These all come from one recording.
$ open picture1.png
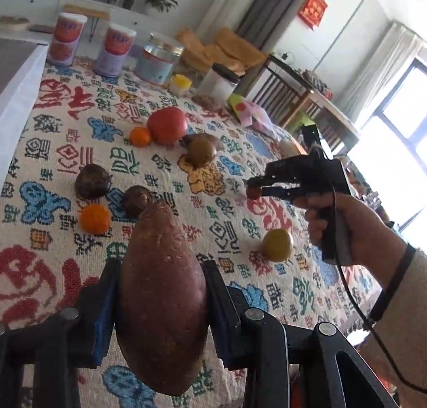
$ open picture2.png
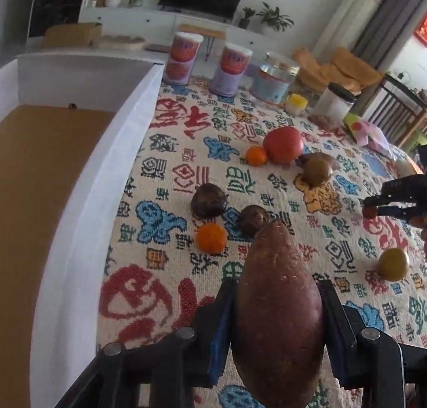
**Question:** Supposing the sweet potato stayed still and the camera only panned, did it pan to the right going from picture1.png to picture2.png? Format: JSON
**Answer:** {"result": "no"}

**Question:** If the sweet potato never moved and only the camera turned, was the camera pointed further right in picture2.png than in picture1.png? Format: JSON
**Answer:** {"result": "no"}

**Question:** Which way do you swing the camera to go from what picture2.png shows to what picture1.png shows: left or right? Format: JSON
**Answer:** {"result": "right"}

